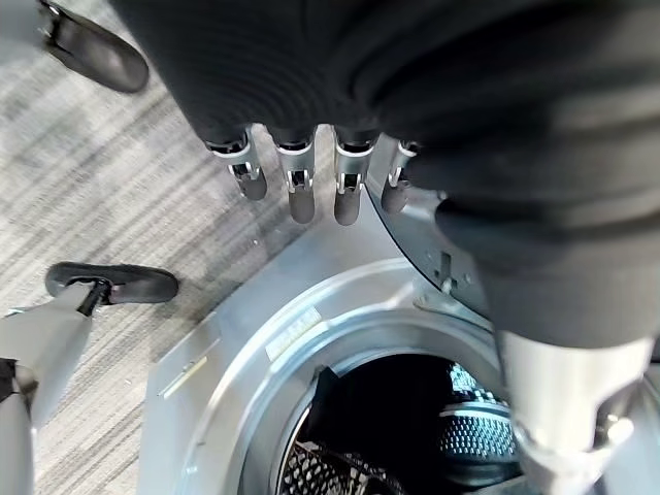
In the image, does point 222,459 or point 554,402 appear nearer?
point 554,402

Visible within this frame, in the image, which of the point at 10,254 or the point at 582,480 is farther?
the point at 10,254

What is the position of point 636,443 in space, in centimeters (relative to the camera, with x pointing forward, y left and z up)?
(20.0, -18.7, -11.1)

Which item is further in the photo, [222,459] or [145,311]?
[145,311]

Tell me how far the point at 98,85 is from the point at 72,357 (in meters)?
0.39

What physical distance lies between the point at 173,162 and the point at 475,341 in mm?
522

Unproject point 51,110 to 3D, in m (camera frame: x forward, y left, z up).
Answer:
(0.466, 0.415, 0.225)

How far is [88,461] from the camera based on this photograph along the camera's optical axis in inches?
27.23

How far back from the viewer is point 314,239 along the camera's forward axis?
55.2 centimetres

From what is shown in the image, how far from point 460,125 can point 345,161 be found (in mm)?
101

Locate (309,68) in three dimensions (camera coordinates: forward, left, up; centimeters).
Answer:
(6.7, 0.6, 4.1)

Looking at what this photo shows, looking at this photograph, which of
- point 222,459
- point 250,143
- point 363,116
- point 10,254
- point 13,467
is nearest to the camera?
point 363,116

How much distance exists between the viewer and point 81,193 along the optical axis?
513 millimetres

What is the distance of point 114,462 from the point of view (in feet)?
2.35

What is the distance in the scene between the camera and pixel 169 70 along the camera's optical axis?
0.07m

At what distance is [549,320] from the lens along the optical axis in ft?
0.21

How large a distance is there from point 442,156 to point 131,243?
2.047ft

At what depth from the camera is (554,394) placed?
7.6 cm

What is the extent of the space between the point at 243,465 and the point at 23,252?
1.609ft

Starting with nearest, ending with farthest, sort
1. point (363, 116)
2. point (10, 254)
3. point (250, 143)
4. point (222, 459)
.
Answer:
point (363, 116) < point (250, 143) < point (222, 459) < point (10, 254)

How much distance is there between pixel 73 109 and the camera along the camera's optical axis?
474 millimetres

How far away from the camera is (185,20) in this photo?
2.36 inches

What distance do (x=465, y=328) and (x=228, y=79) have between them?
323mm
